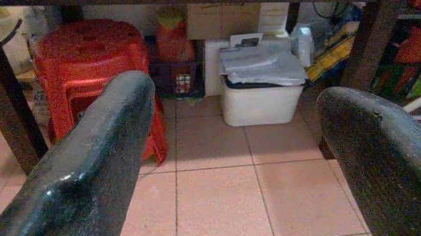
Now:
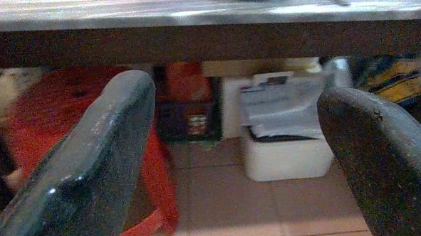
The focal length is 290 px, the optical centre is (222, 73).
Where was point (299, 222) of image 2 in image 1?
[266, 154]
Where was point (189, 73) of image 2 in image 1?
[176, 37]
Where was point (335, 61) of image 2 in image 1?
[300, 29]
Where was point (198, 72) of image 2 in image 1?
[183, 35]
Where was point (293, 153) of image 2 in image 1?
[262, 101]
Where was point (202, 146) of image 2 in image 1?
[188, 102]
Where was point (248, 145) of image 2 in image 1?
[225, 93]
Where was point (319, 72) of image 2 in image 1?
[286, 37]
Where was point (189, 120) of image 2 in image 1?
[176, 79]
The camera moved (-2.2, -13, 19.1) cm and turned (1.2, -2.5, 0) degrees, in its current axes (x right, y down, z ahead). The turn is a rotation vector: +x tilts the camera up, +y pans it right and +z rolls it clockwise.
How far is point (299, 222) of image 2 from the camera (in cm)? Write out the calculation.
Match in image 1: (266, 154)
Lens distortion: small
With the camera's turn undone = (266, 154) rotated by (-1.2, 2.5, 0) degrees = (279, 161)
Disparity in y = 161 − 222 = -61 px
Pixels from centre = 161 − 73 = 88 px
Depth = (focal length × move down − pixels from centre × move ahead) / disparity = (290 × (-13) − 88 × 19.1) / (-61) = (-3770 − 1680.8) / (-61) = -5450.8 / (-61) = 89.4 cm
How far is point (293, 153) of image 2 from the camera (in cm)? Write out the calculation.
Match in image 1: (262, 101)
Lens distortion: small
With the camera's turn undone = (262, 101) rotated by (-1.2, 2.5, 0) degrees = (275, 107)
Disparity in y = 107 − 153 = -46 px
Pixels from centre = 107 − 73 = 34 px
Depth = (focal length × move down − pixels from centre × move ahead) / disparity = (290 × (-13) − 34 × 19.1) / (-46) = (-3770 − 649.4) / (-46) = -4419.4 / (-46) = 96.1 cm
